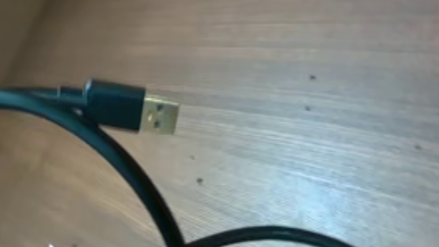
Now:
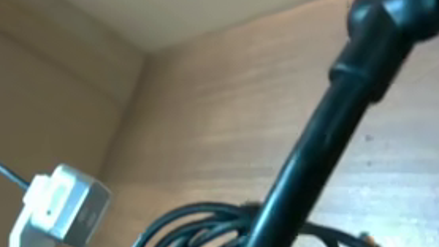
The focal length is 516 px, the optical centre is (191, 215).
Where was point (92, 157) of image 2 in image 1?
[4, 52]
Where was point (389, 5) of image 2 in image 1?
moved
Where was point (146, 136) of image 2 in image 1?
[64, 36]
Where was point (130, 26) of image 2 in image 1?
out of view
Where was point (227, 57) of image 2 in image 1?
out of view
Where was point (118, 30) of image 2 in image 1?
out of view
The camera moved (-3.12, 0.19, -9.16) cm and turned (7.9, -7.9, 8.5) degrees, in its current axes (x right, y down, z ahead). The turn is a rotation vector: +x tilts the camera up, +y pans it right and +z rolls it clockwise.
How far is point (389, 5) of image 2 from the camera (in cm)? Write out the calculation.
In image 1: it moved, so can't triangulate
Estimated depth ≈ 7.5 cm
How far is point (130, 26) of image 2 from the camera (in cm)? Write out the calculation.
In image 1: out of view, so can't triangulate
Estimated depth ≈ 94.4 cm
